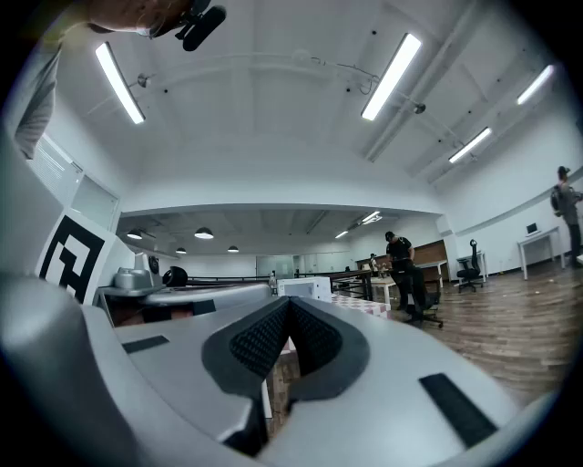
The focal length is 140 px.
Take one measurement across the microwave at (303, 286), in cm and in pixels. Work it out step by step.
True size: about 47.4 cm
Edges: (277, 282), (330, 290)
Size in pixels = sqrt((330 - 277)^2 + (290 - 282)^2) = 54 px
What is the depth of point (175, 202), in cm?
186.3
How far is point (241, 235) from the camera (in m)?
5.80
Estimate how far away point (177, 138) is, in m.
1.99
